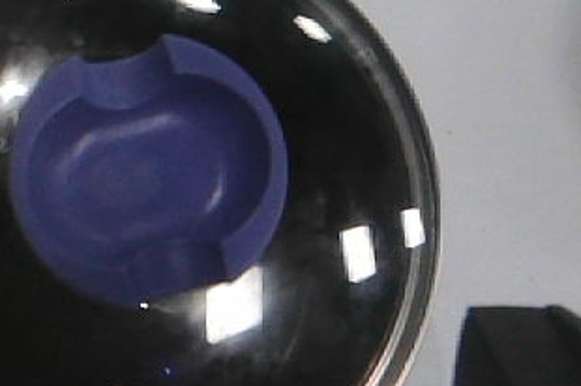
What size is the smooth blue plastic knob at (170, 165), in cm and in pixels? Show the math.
Physical size: about 6.0 cm
Edges: (13, 205), (282, 137)
Size in the image = sqrt((282 - 13)^2 + (205 - 137)^2) = 277 px
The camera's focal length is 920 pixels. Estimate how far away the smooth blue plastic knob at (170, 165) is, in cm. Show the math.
Distance = focal length * physical size / size in the image = 920 * 6.0 / 277 = 19.9 cm
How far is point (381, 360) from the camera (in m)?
0.243
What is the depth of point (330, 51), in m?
0.259
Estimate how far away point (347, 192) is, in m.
0.249
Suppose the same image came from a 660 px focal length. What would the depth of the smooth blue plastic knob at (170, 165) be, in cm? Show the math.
Distance = focal length * physical size / size in the image = 660 * 6.0 / 277 = 14.3 cm
